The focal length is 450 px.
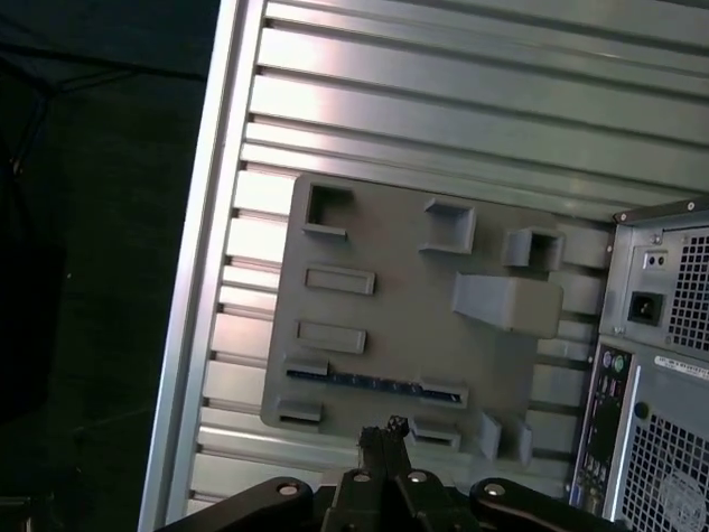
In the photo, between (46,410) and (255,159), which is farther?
(46,410)

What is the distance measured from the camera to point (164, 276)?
116.5 cm

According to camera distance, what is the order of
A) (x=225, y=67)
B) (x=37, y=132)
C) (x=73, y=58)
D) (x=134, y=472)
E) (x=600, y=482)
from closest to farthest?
1. (x=600, y=482)
2. (x=225, y=67)
3. (x=73, y=58)
4. (x=37, y=132)
5. (x=134, y=472)

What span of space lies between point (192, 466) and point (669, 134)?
491 millimetres

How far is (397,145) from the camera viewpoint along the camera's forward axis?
0.369 metres

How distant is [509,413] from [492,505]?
0.285m

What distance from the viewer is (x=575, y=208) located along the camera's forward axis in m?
0.372

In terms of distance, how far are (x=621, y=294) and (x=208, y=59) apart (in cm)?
116.3

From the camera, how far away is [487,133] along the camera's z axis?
37.0 cm

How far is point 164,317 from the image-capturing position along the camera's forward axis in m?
1.163

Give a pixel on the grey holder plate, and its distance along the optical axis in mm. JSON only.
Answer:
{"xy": [389, 290], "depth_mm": 362}

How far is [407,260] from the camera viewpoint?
0.362m

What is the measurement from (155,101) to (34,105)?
11.35 inches

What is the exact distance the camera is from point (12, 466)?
3.798 feet

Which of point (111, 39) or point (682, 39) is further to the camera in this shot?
point (111, 39)

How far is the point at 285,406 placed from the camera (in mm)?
347

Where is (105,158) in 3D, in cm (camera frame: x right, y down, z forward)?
(-66.4, -28.7, 117.6)

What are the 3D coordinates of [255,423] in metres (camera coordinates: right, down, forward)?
(-0.082, 0.132, 0.368)
